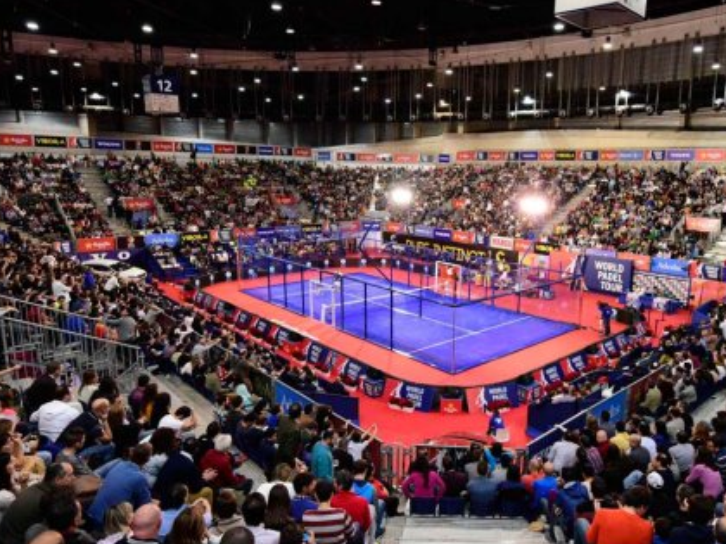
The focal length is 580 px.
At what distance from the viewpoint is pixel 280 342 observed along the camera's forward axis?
21839 mm

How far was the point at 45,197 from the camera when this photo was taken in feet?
121

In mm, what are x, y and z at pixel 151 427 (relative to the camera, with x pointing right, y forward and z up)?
(-3083, 9021, -2299)

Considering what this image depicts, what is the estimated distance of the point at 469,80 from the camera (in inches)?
1691

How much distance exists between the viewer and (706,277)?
25.4 meters

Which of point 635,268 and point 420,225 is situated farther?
point 420,225

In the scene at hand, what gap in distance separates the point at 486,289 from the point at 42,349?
64.7 feet

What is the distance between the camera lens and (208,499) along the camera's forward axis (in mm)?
6366

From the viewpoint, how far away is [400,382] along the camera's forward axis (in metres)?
17.3

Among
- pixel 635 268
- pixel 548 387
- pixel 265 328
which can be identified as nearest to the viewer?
pixel 548 387

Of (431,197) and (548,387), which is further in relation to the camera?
(431,197)

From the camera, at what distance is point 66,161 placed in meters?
42.4

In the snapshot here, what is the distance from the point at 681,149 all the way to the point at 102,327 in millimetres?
32974

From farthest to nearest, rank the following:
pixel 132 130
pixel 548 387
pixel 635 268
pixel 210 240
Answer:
pixel 132 130 → pixel 210 240 → pixel 635 268 → pixel 548 387

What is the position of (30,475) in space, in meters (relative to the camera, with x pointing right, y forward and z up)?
(-3.07, 5.83, -1.90)

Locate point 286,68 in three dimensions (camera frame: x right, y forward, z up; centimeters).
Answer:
(-598, 4753, 1630)

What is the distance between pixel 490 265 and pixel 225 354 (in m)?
15.2

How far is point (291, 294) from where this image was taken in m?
31.2

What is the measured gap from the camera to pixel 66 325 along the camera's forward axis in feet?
49.6

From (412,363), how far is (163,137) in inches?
1498

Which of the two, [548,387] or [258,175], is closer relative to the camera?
[548,387]

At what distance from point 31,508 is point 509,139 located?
4469 centimetres

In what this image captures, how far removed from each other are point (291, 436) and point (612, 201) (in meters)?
30.9
